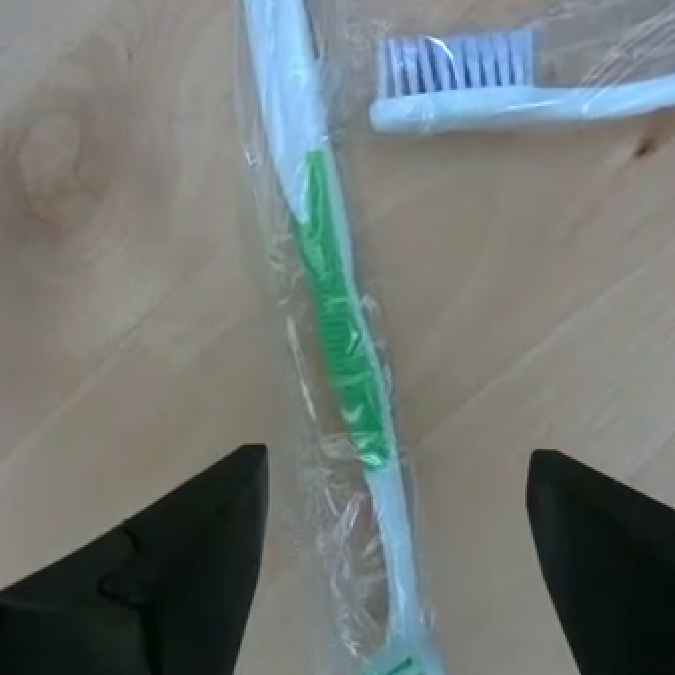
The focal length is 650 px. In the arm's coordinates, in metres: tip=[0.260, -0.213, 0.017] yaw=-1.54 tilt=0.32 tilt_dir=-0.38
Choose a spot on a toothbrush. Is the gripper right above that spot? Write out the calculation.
Toothbrush: pixel (457, 81)
Where the gripper would land: (370, 446)
Error right in the picture ≈ 0.018 m
Error up in the picture ≈ 0.074 m
Picture right, in the arm's axes = (cos(yaw), sin(yaw)) = (cos(-1.54), sin(-1.54)) = (0.031, -1.000)
Picture up, in the arm's axes = (-sin(yaw), cos(yaw)) = (1.000, 0.031)
Move = error right · picture right + error up · picture up = 0.018 · (0.031, -1.000) + 0.074 · (1.000, 0.031) = (0.075, -0.016) m
Goal = tip + move = (0.260, -0.213) + (0.075, -0.016) = (0.335, -0.229) m
Length of the move = √(0.075² + (-0.016)²) = 0.077 m
Lined up (within 0.02 m)? 0.077 ≥ 0.02, so no
